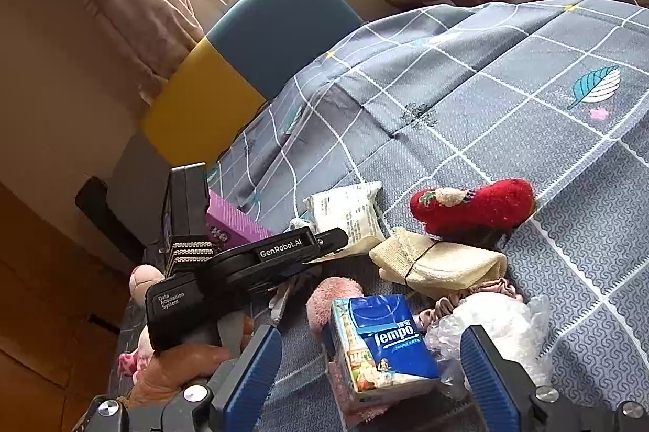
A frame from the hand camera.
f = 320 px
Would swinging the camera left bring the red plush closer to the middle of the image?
no

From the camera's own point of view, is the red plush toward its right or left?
right

